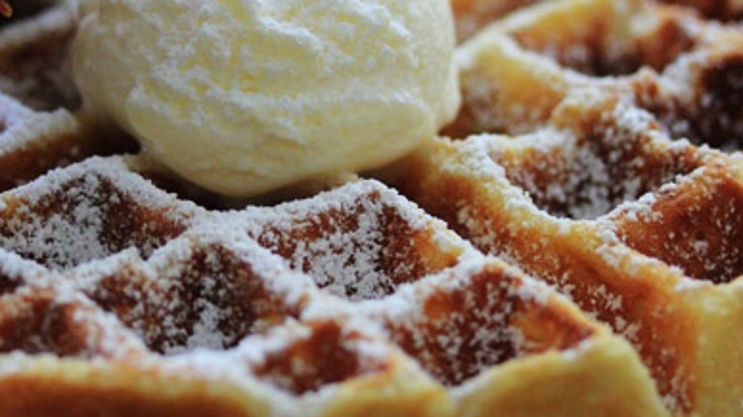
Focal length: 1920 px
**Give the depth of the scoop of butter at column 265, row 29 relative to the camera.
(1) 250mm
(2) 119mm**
1

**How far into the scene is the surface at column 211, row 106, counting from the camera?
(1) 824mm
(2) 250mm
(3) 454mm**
2

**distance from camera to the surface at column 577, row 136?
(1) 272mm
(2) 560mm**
1

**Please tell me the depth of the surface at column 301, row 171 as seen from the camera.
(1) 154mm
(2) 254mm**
2

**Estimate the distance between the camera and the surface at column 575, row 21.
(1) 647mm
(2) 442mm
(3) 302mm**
3

